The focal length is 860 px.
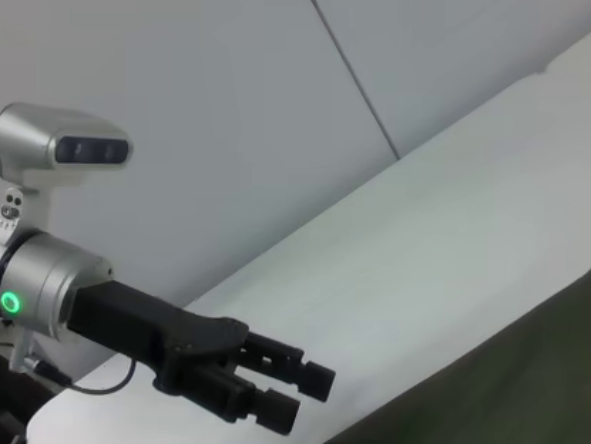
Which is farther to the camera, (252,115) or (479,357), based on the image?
(252,115)

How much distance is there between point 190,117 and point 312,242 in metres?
0.167

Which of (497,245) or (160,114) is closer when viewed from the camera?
(497,245)

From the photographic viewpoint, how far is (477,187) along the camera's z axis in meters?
0.718

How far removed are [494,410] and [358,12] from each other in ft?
1.576

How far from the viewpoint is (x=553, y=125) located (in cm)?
74.0

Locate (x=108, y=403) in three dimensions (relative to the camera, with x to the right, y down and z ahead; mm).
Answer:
(-161, 157, 747)

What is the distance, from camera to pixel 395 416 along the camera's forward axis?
502 mm

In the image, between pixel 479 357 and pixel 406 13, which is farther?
pixel 406 13

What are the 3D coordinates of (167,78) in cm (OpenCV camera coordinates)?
(-12.0, -13.4, 80.1)

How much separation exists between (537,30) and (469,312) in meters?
0.433

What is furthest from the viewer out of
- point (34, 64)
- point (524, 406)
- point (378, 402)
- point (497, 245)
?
point (34, 64)

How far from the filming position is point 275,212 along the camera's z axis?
0.867 m

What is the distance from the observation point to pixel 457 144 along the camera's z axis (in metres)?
0.821

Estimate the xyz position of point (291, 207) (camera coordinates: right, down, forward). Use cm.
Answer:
(-0.4, -1.5, 87.0)

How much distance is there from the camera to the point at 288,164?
2.813ft

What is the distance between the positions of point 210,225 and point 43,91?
0.203 m

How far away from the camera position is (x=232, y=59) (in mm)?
812

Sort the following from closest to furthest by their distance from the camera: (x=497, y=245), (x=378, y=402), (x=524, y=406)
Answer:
(x=524, y=406) → (x=378, y=402) → (x=497, y=245)

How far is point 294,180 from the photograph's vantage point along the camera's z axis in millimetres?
863

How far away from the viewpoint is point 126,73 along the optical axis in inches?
31.05

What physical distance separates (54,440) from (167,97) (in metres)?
0.323

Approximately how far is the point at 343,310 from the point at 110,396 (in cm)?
23.7
